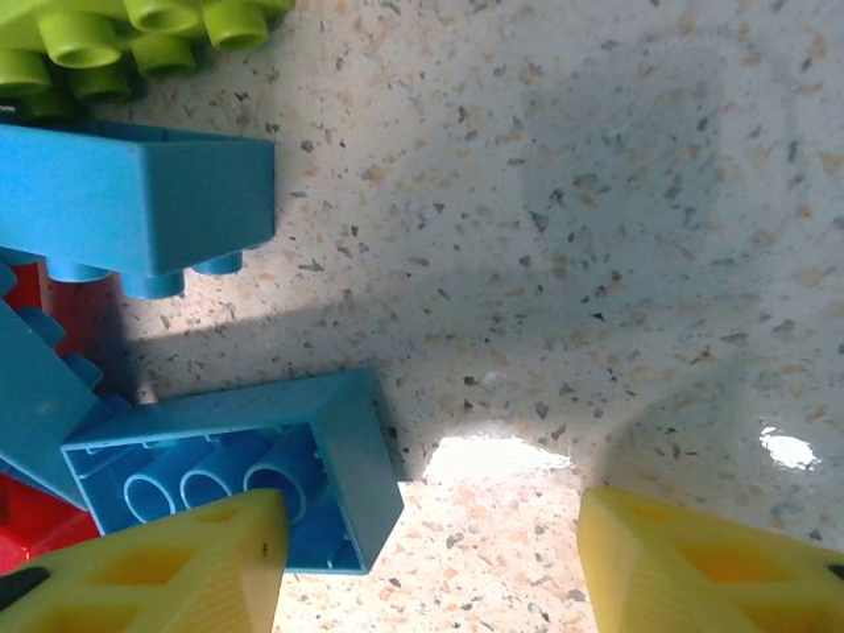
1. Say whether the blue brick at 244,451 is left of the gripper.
yes
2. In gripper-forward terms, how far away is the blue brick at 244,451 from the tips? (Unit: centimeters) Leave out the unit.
1.1
